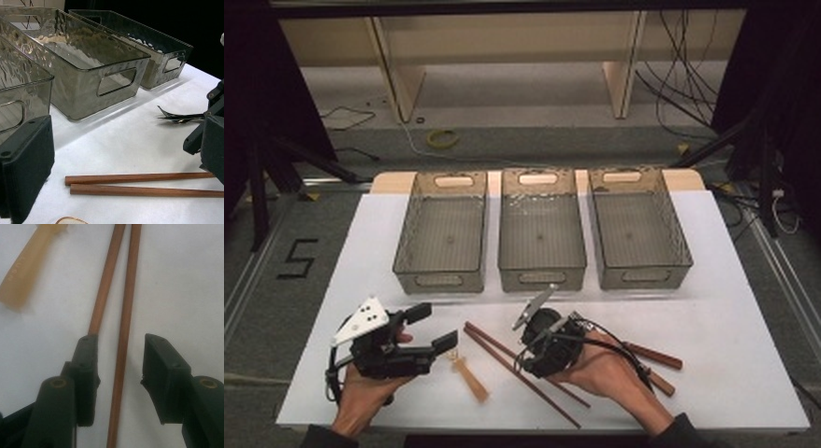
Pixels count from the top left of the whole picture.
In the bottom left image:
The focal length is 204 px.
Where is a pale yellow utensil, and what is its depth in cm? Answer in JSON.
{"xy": [27, 268], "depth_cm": 14.3}
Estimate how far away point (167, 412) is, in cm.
7.5
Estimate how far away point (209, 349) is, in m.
0.134
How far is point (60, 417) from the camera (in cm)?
5.4
